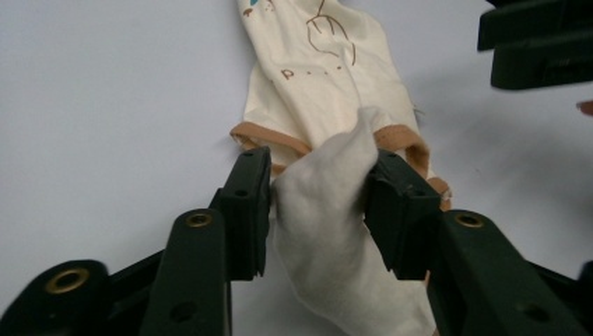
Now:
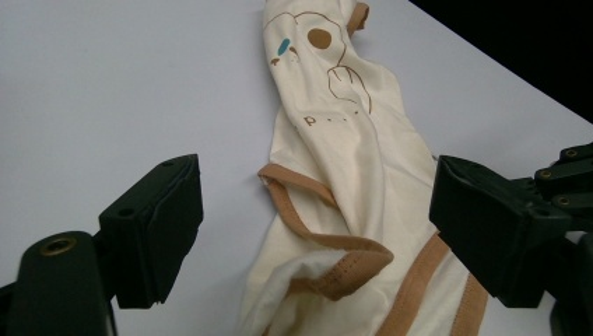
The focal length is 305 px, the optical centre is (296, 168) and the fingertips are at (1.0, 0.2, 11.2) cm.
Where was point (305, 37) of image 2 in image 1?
out of view
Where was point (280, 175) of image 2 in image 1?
[254, 133]
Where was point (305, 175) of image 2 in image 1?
[281, 132]
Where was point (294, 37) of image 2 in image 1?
out of view
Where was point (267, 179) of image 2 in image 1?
[241, 139]
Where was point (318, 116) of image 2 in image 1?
[296, 69]
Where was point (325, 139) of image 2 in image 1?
[304, 92]
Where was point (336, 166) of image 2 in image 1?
[316, 120]
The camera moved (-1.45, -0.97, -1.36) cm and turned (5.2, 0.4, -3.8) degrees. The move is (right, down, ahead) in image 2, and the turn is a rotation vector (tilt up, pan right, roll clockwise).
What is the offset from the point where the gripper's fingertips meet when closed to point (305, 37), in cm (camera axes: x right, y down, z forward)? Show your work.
In image 1: out of view, so can't triangulate
Estimated depth ≈ 27.4 cm
Right of the camera = (x - centre x) * depth / focal length = (305 - 296) * 27.4 / 305 = 0.8 cm
Down from the camera = (y - centre y) * depth / focal length = (37 - 168) * 27.4 / 305 = -11.8 cm
Offset = (right, down, depth) - fingertips = (0.8, -11.8, 27.4) - (1.0, 0.2, 11.2) = (-0.2, -12.0, 16.2) cm
Between the fingers? no
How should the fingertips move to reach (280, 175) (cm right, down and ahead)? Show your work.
In image 1: (254, 133)
Lens distortion: small
Without the rotation = (254, 133) rotated by (-5.2, -0.4, 3.8) degrees = (254, 158)
Shift in x = 254 - 280 = -26 px
Pixels from centre = 254 - 296 = -42 px
Depth = (focal length * move right - pixels from centre * move ahead) / shift = (305 * (-1.45) - (-42) * (-1.36)) / (-26) = (-442.25 - 57.12) / (-26) = -499.37 / (-26) = 19.2 cm
Right of the camera = (x - centre x) * depth / focal length = (280 - 296) * 19.2 / 305 = -1.0 cm
Down from the camera = (y - centre y) * depth / focal length = (175 - 168) * 19.2 / 305 = 0.4 cm
Offset = (right, down, depth) - fingertips = (-1.0, 0.4, 19.2) - (1.0, 0.2, 11.2) = (-2.0, 0.2, 8.0) cm
Between the fingers? no
